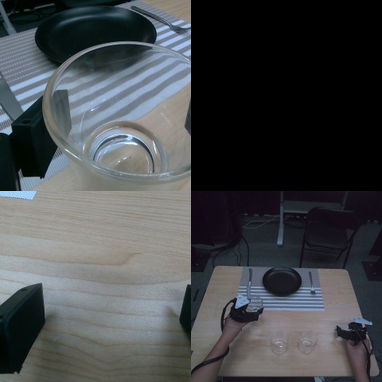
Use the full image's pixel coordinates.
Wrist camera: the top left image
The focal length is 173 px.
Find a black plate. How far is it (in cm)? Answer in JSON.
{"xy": [95, 27], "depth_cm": 34.9}
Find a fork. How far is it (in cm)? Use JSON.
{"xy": [165, 21], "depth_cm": 38.6}
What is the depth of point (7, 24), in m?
1.507
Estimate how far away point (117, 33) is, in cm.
33.7
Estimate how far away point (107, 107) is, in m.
0.137
